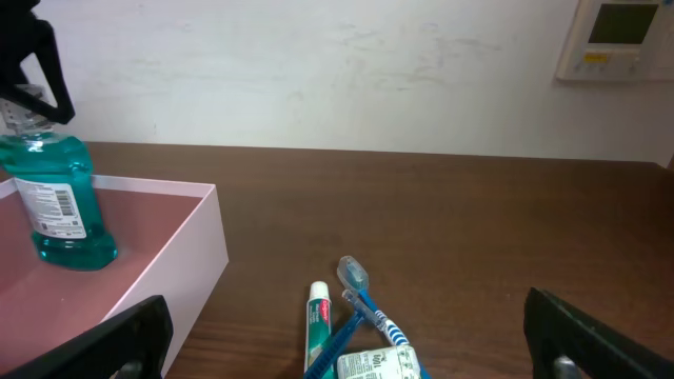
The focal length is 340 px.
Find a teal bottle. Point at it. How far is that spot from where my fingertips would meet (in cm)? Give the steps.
Where the fingertips would meet: at (333, 313), depth ≈ 9.5 cm
Teal bottle: at (45, 158), depth ≈ 27.6 cm
Ahead = object depth − fingertip depth = 27.6 − 9.5 = 18.1 cm
Right of the fingertips ≈ -23.5 cm
Down from the fingertips ≈ -5.9 cm
Distance = √(ahead² + right² + down²) = √(18.1² + (-23.5)² + (-5.9)²) = 30.2 cm
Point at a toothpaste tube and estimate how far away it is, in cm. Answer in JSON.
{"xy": [319, 324], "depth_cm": 26.7}
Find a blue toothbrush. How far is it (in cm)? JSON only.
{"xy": [352, 274], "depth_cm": 32.1}
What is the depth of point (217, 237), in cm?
32.5
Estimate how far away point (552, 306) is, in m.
0.08
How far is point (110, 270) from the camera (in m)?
0.34
